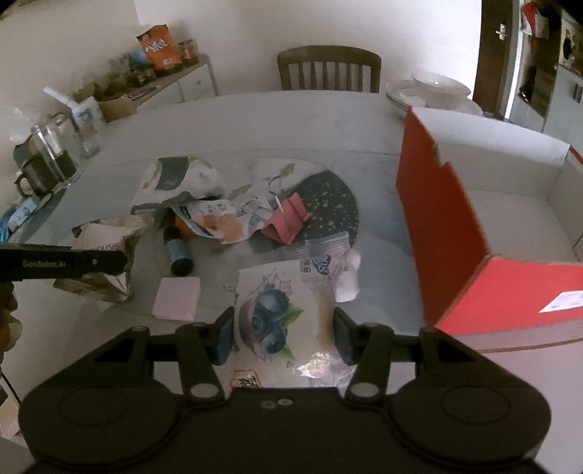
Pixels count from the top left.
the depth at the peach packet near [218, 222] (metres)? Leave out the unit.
0.281

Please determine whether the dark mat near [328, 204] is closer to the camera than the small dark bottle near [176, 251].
No.

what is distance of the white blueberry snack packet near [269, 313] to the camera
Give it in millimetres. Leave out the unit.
127

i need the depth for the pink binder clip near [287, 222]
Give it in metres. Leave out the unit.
0.275

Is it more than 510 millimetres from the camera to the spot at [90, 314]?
No.

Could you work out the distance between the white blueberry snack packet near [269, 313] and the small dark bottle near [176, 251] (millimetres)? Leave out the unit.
173

